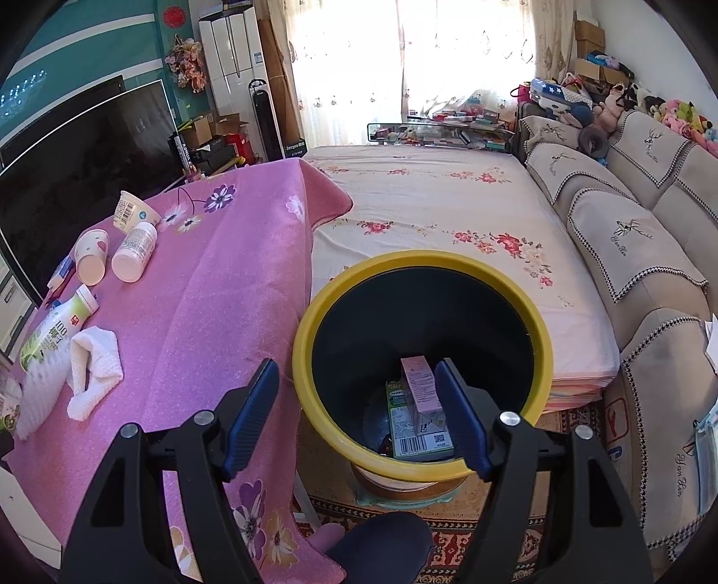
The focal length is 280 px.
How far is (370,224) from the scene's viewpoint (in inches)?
47.79

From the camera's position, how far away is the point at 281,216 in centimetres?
30.2

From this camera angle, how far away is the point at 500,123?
1.84m

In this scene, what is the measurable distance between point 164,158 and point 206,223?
1.93 m

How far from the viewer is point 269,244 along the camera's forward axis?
0.27m

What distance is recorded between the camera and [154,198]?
0.40 meters

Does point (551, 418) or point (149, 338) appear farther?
point (551, 418)

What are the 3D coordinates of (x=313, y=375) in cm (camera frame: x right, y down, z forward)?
(-3.7, 7.1, 23.0)

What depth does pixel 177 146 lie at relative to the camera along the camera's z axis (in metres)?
1.46

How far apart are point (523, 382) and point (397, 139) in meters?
2.42

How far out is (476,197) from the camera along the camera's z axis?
132.4 centimetres

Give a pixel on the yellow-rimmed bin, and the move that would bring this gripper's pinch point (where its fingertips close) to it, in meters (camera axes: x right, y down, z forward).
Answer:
(313, 314), offset (-0.042, -0.017, 0.128)

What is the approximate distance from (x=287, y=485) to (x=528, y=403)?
0.693 ft

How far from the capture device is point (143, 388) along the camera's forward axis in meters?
0.16

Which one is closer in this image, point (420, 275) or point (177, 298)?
point (177, 298)

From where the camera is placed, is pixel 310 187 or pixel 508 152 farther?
pixel 508 152

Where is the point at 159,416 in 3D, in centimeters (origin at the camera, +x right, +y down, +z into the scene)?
(-14.4, 9.0, 14.8)

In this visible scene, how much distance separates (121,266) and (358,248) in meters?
0.91

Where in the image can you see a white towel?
(91,364)
